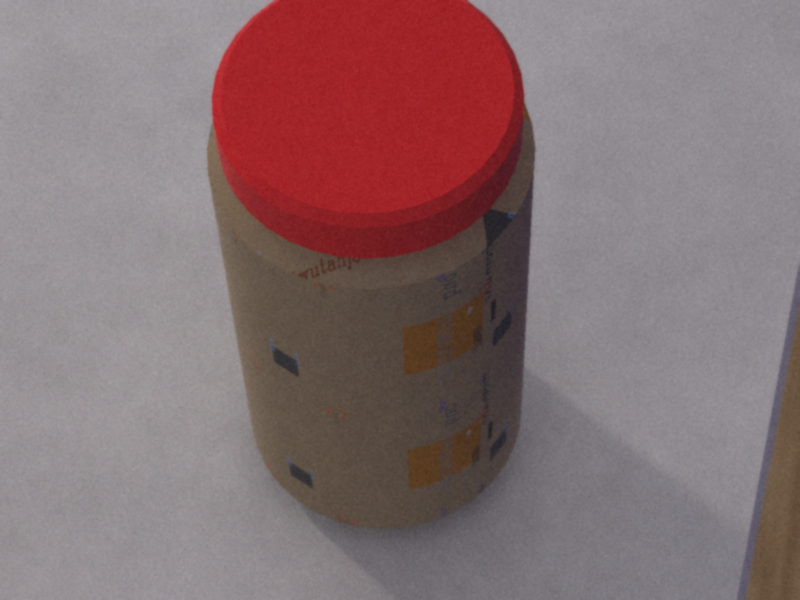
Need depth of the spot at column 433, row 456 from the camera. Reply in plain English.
49.9 cm from the camera.
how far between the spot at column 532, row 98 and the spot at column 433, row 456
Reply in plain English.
~13.6 cm
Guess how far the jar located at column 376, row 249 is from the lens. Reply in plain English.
The depth is 42.5 cm.
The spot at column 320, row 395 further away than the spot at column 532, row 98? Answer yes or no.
No.
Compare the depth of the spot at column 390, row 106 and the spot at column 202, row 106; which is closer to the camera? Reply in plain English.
The closer one is the spot at column 390, row 106.
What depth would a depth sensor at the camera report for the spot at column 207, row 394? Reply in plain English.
I'd say 55.4 cm.
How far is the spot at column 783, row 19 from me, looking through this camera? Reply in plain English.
Its depth is about 61.0 cm.
